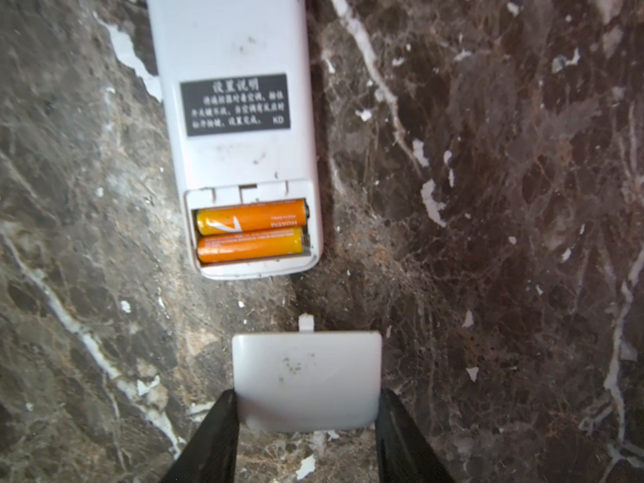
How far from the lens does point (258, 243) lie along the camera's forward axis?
106 millimetres

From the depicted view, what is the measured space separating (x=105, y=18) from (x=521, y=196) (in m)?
0.19

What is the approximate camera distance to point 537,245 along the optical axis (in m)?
0.14

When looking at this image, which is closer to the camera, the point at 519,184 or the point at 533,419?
the point at 519,184

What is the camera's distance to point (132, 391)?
0.12 m

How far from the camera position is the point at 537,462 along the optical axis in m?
0.16

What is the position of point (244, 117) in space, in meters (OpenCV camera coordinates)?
(-0.028, -0.041, 0.096)

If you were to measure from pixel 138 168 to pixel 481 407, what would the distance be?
20.1cm

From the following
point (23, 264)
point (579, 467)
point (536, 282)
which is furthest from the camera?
point (579, 467)

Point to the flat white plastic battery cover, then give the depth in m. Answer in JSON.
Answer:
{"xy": [307, 376], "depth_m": 0.085}

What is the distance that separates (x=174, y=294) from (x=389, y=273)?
101mm

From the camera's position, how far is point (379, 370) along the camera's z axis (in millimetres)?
88

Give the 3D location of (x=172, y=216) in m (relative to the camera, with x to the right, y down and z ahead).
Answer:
(-0.067, -0.010, 0.116)

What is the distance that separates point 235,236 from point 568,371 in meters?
0.18

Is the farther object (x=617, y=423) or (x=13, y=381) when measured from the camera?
(x=617, y=423)

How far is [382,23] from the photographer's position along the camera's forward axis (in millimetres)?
115

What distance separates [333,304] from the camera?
13.0 cm

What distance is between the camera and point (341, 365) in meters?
0.09
